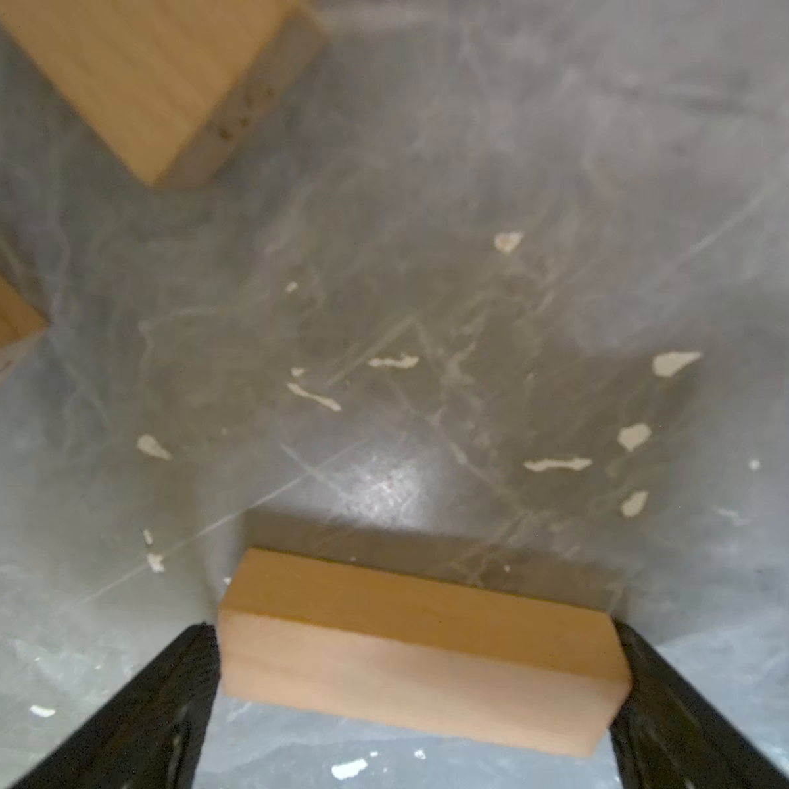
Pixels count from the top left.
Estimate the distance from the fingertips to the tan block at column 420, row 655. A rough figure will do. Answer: 2 cm.
